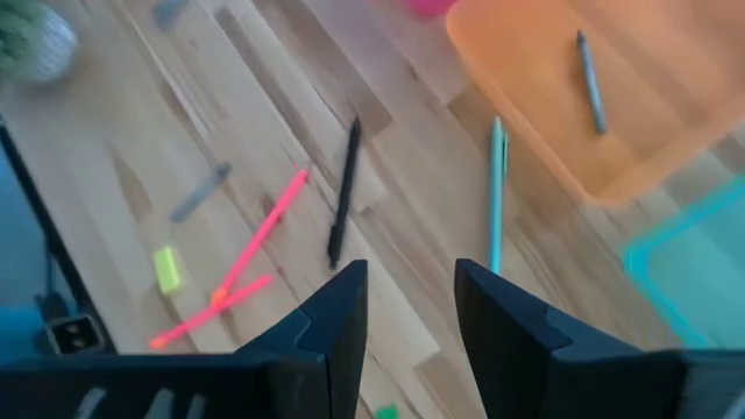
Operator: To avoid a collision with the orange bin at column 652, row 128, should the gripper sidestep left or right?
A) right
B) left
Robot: B
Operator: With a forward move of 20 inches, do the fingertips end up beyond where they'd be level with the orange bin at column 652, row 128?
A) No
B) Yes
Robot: B
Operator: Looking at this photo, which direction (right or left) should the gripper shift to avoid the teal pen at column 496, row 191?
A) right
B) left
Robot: B
